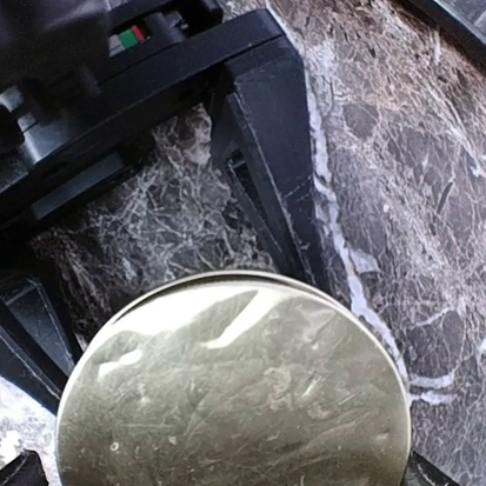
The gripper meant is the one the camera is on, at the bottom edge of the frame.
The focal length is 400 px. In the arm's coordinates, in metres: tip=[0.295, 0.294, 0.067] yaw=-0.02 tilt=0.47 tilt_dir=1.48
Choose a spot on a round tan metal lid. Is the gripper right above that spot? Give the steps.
Round tan metal lid: at (234, 412)
Going straight down, the gripper lands at: (216, 479)
Offset right in the image ≈ 0.004 m
Offset up in the image ≈ 0.024 m
Image right, in the arm's axes = (cos(yaw), sin(yaw)) = (cos(-0.02), sin(-0.02)) = (1.000, -0.020)
Image up, in the arm's axes = (-sin(yaw), cos(yaw)) = (0.020, 1.000)
Move = offset right × image right + offset up × image up = 0.004 × (1.000, -0.020) + 0.024 × (0.020, 1.000) = (0.004, 0.024) m
Goal = tip + move = (0.295, 0.294) + (0.004, 0.024) = (0.299, 0.318) m
Distance to move = √(0.004² + 0.024²) = 0.024 m
Lined up (within 0.02 m)? 0.024 ≥ 0.02, so no
